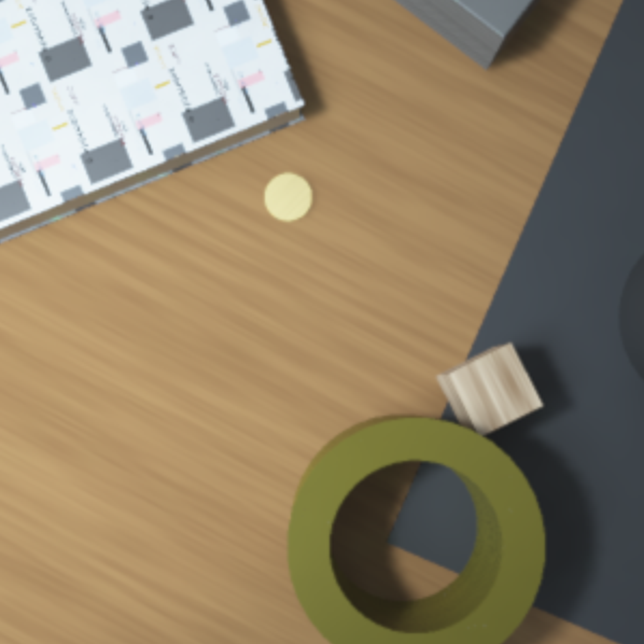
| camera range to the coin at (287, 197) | 364 mm |
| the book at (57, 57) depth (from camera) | 352 mm |
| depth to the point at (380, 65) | 374 mm |
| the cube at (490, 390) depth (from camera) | 324 mm |
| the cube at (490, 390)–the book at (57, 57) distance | 260 mm |
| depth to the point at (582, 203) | 366 mm |
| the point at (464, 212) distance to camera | 367 mm |
